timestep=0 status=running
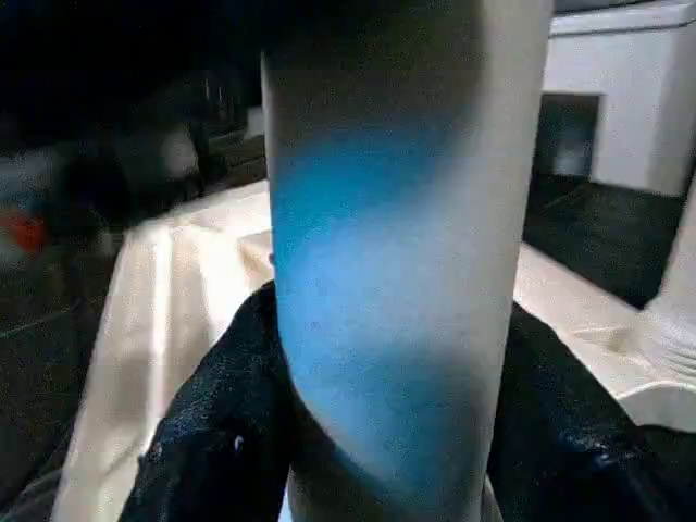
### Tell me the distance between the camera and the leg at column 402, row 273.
2.5 inches

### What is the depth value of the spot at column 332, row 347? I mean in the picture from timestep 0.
2.7 inches

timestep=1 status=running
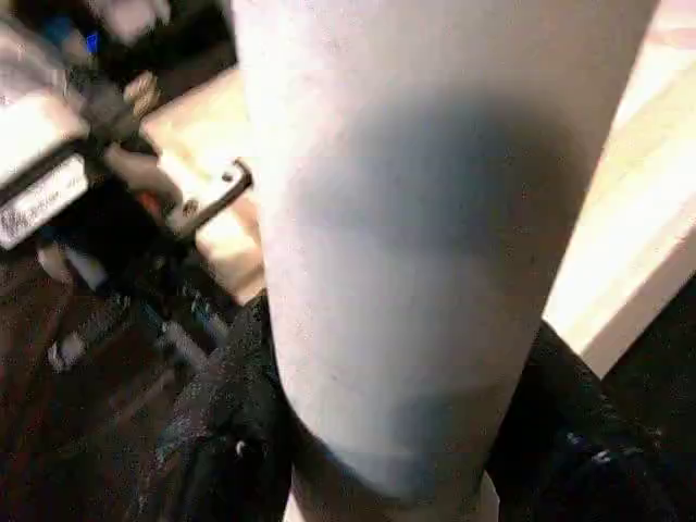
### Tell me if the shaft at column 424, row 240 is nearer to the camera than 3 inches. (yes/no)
yes

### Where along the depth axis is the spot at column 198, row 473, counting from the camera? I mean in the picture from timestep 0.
2.3 inches

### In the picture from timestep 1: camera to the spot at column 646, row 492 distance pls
2.2 inches

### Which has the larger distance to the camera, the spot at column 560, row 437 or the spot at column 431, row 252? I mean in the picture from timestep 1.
the spot at column 560, row 437

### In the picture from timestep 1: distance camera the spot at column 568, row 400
2.7 inches

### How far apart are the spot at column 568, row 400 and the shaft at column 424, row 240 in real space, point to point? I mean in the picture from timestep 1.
1.8 inches

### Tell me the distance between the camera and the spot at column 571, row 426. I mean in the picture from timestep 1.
2.6 inches

